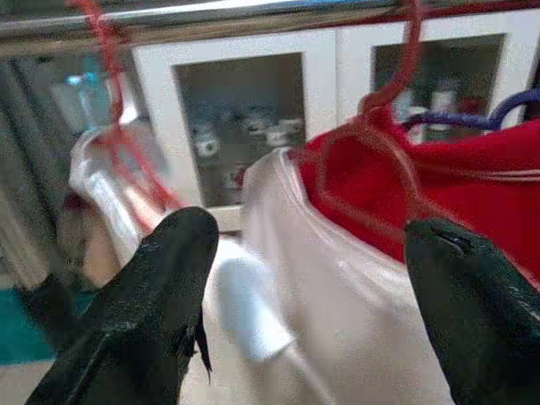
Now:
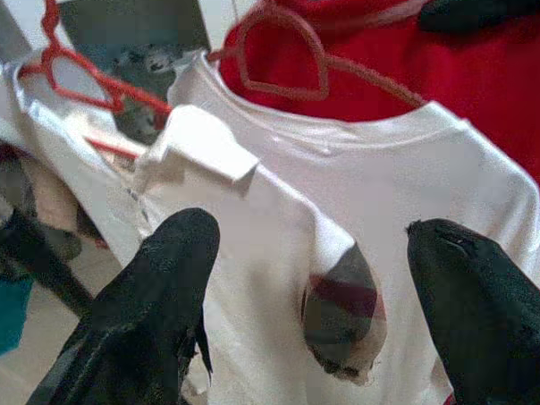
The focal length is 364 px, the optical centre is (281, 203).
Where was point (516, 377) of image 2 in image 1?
on the gripper
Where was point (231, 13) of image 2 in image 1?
[332, 93]
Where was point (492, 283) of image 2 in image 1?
on the gripper
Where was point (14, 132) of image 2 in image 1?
[80, 186]
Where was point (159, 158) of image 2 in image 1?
hidden
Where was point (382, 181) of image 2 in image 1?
hidden
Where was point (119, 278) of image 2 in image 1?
on the gripper
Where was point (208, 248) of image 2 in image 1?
on the gripper
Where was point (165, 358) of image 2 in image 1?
on the gripper
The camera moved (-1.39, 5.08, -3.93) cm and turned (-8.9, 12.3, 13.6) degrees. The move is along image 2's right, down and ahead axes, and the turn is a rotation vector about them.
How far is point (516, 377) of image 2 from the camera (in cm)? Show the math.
In image 1: it moves with the camera, so can't triangulate
Depth ≈ 6.1 cm
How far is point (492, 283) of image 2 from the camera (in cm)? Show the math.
In image 1: it moves with the camera, so can't triangulate
Depth ≈ 6.7 cm
